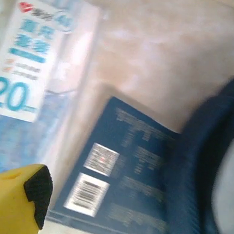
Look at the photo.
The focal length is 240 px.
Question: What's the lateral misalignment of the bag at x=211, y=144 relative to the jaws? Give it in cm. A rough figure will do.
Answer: Right 6 cm.

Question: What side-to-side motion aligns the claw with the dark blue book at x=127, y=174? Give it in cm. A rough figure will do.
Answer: Left 2 cm.

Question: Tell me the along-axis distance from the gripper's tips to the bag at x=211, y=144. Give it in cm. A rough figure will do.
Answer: Approximately 12 cm.

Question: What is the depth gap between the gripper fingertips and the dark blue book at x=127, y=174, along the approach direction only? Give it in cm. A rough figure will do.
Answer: Approximately 11 cm.

